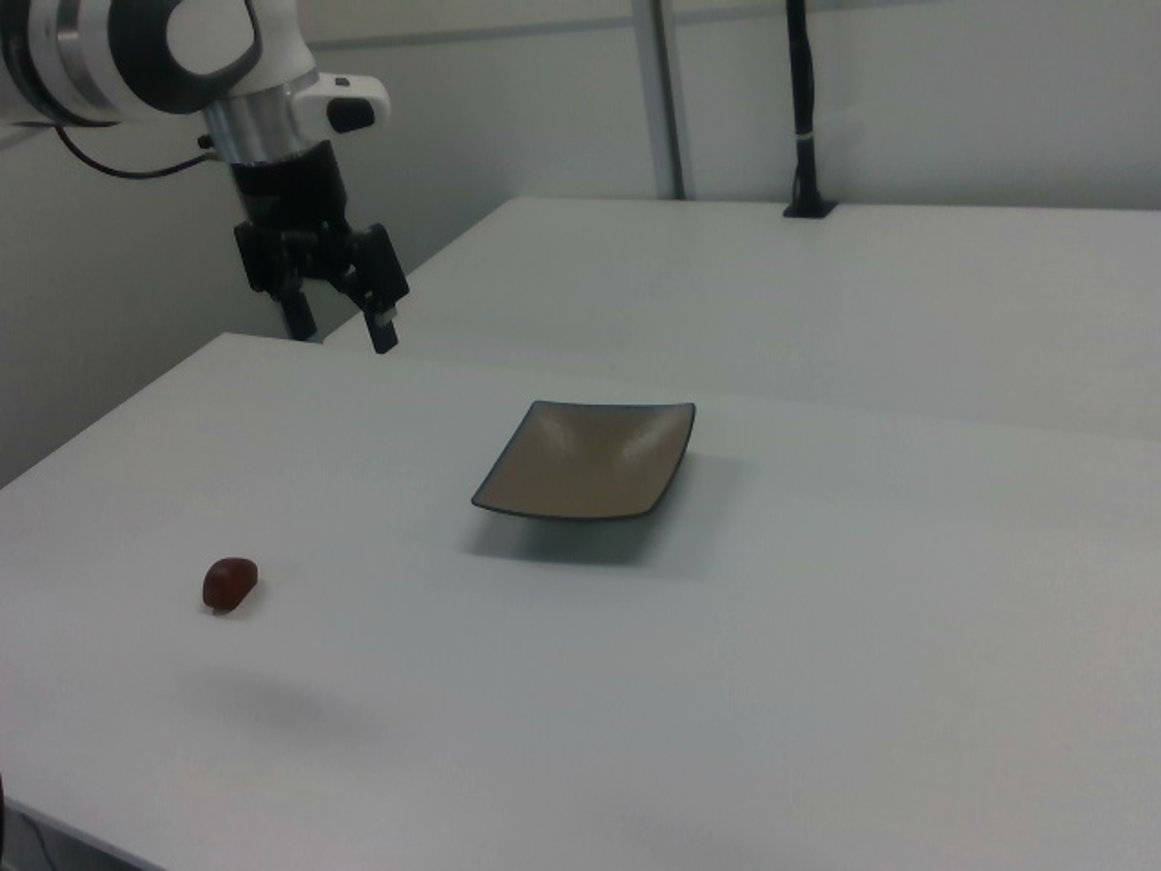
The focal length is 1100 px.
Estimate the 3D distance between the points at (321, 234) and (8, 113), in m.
0.22
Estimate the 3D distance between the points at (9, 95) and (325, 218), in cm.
21.8
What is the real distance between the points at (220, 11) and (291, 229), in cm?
17.1
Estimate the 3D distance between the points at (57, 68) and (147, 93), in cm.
6.2
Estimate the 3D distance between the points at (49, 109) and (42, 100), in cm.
0.8
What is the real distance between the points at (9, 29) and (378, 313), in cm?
30.5
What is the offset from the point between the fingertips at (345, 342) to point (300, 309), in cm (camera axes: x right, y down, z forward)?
-4.0, -2.8, 1.0
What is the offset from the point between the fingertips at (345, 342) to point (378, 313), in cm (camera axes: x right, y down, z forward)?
3.7, -1.8, -5.3
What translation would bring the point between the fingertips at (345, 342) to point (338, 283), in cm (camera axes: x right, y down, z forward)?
0.8, -3.9, -6.4
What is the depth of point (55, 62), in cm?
67.6
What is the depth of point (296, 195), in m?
0.80
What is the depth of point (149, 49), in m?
0.66
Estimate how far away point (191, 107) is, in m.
0.70
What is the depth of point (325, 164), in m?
0.81
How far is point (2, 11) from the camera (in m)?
0.69
